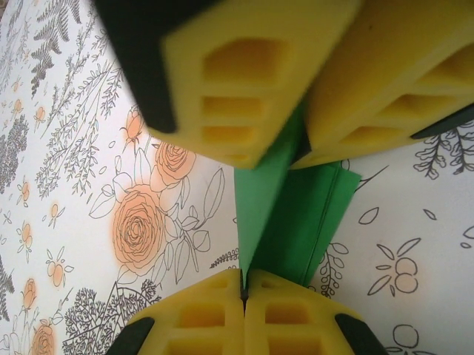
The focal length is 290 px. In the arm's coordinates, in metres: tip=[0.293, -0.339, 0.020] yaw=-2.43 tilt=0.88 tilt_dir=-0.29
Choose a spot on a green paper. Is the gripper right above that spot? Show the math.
Green paper: pixel (257, 185)
Spot straight below the gripper: (253, 281)
Offset right in the picture ≈ 0.014 m
Offset up in the picture ≈ 0.029 m
Picture right, in the arm's axes = (cos(yaw), sin(yaw)) = (cos(-2.43), sin(-2.43)) = (-0.757, -0.653)
Picture up, in the arm's axes = (-sin(yaw), cos(yaw)) = (0.653, -0.757)
Move = offset right × picture right + offset up × picture up = 0.014 × (-0.757, -0.653) + 0.029 × (0.653, -0.757) = (0.008, -0.031) m
New position = tip + move = (0.293, -0.339) + (0.008, -0.031) = (0.301, -0.370) m
Distance to move = √(0.008² + (-0.031)²) = 0.032 m
Lined up (within 0.02 m)? 0.032 ≥ 0.02, so no
